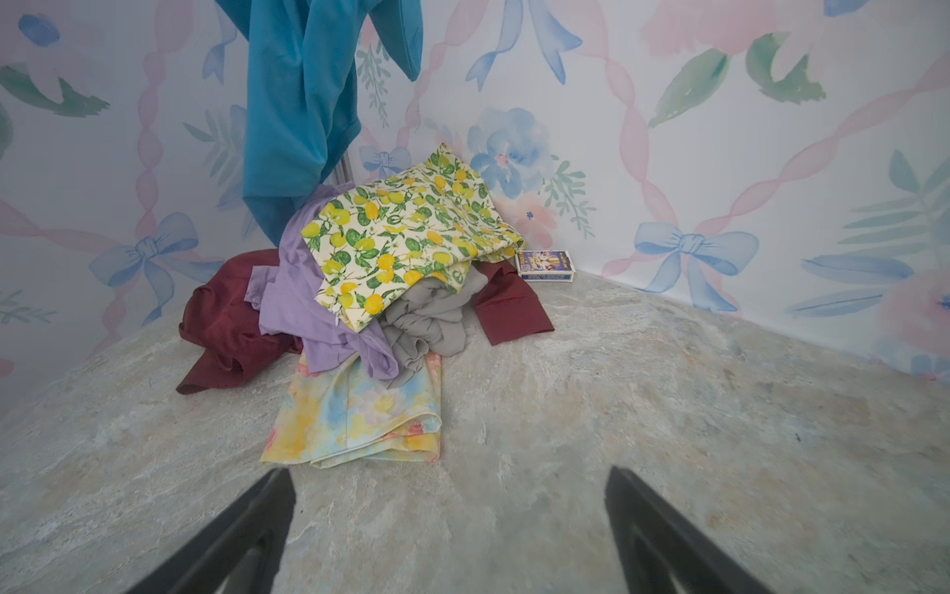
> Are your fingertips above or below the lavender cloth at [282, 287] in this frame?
below
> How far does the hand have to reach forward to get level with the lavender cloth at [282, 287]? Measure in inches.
13.3
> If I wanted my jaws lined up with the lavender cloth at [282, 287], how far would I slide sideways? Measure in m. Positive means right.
-0.215
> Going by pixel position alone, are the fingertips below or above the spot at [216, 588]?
above
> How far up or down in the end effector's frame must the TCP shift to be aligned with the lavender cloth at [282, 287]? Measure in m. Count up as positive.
-0.100
